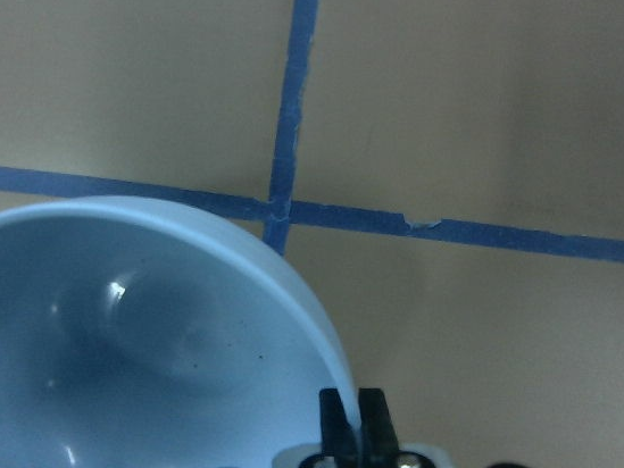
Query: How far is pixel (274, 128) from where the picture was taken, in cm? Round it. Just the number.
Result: 22
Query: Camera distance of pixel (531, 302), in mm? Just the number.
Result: 235
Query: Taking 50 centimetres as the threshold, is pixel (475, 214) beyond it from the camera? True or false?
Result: false
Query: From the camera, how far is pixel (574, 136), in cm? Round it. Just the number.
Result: 23
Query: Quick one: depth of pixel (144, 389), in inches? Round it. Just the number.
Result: 8
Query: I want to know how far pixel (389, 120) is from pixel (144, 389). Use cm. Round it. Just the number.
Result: 15
